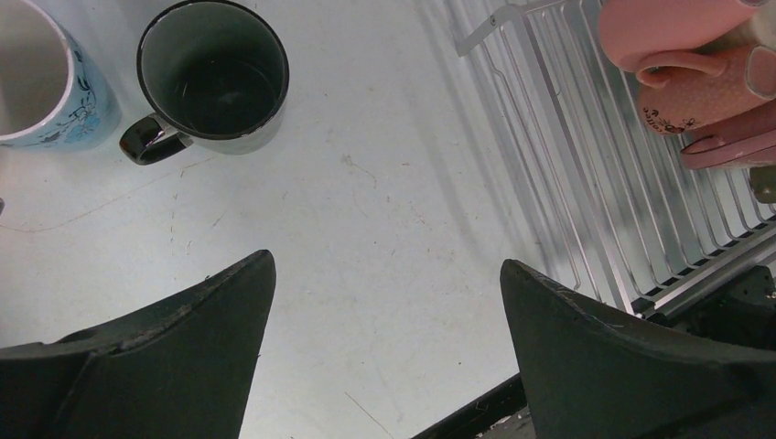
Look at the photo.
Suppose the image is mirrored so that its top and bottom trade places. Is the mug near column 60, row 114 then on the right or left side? left
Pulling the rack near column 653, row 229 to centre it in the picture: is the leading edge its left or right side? left
